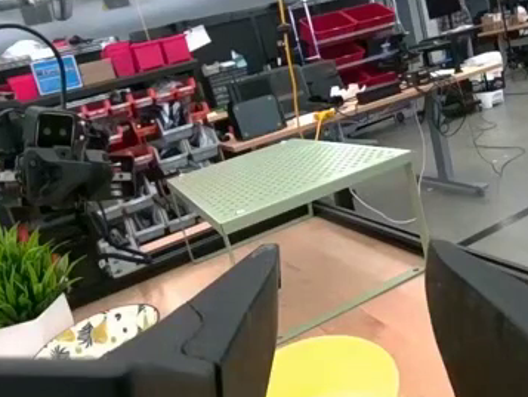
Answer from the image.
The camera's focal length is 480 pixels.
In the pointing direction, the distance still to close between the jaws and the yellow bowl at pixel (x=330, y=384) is 193 mm.
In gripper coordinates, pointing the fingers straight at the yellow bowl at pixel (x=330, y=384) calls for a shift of 10 mm right and 223 mm down.
